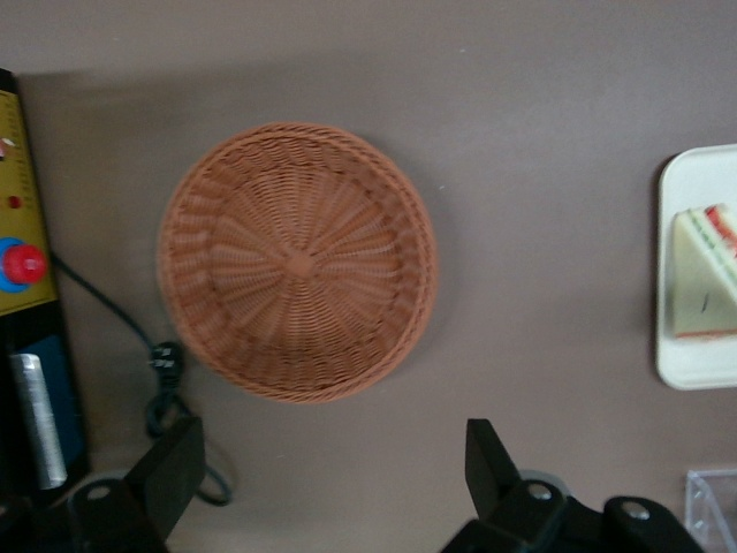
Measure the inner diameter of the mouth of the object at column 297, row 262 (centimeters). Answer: about 27.3 centimetres
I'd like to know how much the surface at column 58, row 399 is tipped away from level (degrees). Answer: about 70 deg
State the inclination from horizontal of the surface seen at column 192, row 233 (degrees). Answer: about 56 deg
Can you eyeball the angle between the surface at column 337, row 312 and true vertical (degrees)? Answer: about 89 deg
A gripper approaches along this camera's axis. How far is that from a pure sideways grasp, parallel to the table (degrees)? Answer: about 79 deg
